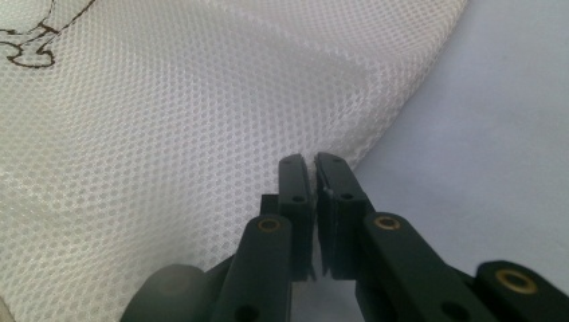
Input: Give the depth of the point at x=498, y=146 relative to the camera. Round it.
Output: Approx. 13 cm
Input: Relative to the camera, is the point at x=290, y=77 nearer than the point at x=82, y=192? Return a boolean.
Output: False
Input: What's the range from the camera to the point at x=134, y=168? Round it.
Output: Approx. 12 cm
